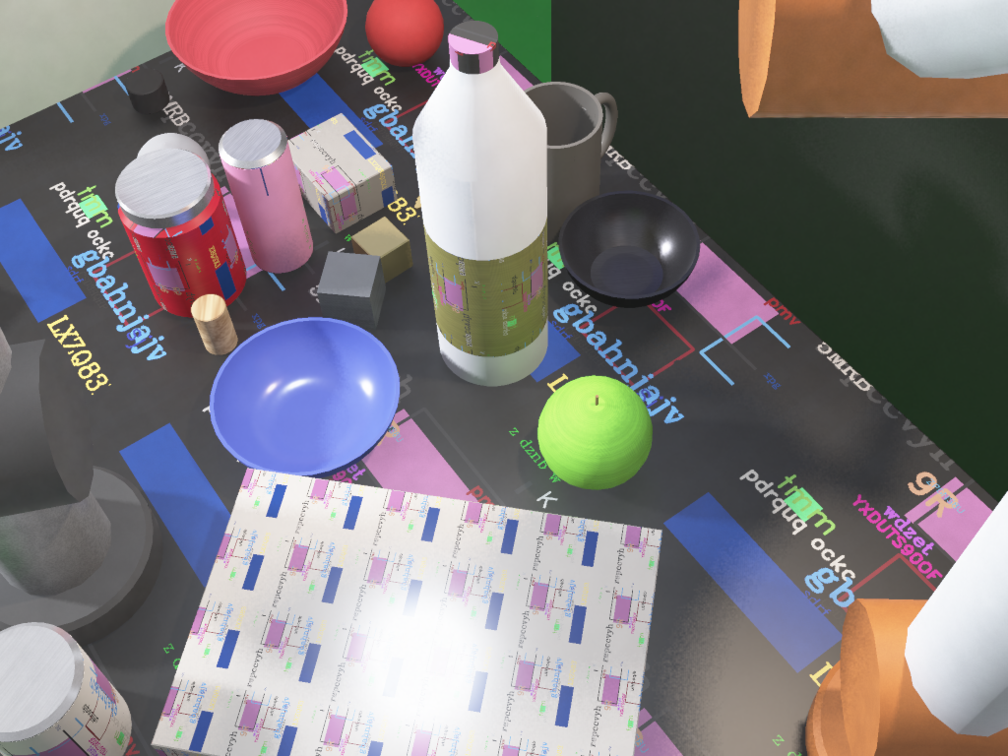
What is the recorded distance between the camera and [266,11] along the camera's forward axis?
120.9 centimetres

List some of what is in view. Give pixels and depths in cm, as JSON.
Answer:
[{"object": "block", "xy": [352, 288], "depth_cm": 97.5}, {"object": "bowl", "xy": [305, 397], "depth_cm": 96.5}]

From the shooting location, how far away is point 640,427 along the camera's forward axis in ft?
2.851

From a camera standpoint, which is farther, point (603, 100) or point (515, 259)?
point (603, 100)

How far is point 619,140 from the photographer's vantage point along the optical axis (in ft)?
5.056

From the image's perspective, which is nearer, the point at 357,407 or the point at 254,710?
the point at 254,710

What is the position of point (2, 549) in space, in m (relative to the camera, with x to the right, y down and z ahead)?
(-0.321, 0.110, 0.785)

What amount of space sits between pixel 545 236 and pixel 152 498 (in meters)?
0.354

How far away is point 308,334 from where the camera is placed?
38.09 inches

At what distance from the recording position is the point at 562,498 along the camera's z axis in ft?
2.990

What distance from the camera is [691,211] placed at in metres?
1.482

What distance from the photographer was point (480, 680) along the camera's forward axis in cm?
77.6

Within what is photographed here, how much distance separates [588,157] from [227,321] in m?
0.315

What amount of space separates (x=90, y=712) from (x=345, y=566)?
0.595 feet

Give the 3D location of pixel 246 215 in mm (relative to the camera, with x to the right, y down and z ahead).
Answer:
(-206, -130, 981)

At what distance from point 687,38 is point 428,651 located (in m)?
0.784

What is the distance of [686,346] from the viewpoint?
98.6cm

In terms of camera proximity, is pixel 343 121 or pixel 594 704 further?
pixel 343 121
